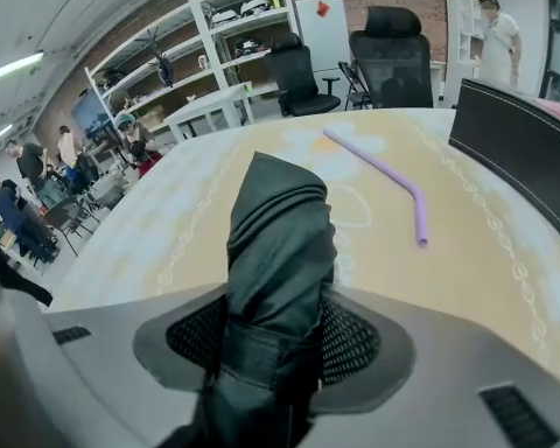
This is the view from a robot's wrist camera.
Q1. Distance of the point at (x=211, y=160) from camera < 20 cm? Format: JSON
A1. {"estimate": false}

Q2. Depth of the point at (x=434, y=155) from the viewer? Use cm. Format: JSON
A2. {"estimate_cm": 17.3}

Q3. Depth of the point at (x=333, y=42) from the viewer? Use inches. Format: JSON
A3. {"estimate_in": 51.7}

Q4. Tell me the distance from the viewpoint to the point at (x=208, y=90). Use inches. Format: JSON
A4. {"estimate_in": 83.8}

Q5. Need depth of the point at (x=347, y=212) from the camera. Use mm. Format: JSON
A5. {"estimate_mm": 158}

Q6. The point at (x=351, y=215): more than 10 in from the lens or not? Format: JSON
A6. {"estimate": false}

